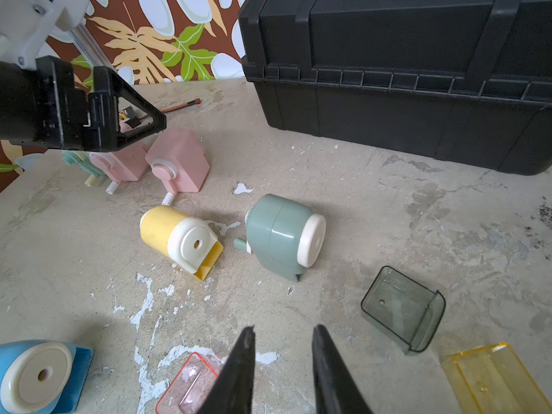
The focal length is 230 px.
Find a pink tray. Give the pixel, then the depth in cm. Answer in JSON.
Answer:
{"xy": [188, 383], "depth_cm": 23.4}

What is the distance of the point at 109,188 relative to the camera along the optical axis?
16.19 inches

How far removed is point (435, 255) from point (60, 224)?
1.893 feet

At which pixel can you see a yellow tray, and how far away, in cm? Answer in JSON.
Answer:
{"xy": [495, 380], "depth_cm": 18.5}

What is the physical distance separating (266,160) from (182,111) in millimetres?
288

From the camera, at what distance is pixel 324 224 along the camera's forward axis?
0.229 metres

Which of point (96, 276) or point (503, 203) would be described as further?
point (96, 276)

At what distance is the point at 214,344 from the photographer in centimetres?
24.8

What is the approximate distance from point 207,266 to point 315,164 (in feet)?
0.684

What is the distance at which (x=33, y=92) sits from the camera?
191mm

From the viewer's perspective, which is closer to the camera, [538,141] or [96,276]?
[538,141]

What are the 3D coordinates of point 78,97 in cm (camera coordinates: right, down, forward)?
(-16.7, -8.7, 20.0)

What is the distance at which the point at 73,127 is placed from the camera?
0.656 ft

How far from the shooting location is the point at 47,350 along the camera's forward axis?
0.708ft

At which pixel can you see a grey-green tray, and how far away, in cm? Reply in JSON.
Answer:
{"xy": [403, 310], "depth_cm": 22.6}

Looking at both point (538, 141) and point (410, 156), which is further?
point (410, 156)

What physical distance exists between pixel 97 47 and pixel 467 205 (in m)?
0.958

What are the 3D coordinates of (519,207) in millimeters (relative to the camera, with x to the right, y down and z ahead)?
(276, 1, 256)

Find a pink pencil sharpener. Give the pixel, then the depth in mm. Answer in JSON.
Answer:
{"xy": [181, 160], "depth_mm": 337}

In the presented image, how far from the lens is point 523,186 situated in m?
0.268

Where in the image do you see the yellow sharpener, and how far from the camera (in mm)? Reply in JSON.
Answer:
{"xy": [181, 240], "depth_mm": 231}

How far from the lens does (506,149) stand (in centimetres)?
25.9
